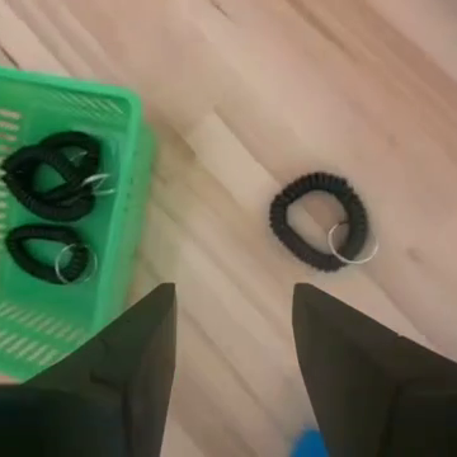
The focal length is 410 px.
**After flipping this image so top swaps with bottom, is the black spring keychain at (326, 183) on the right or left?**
right

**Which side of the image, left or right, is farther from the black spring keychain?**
left

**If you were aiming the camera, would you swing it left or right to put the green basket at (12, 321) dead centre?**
left

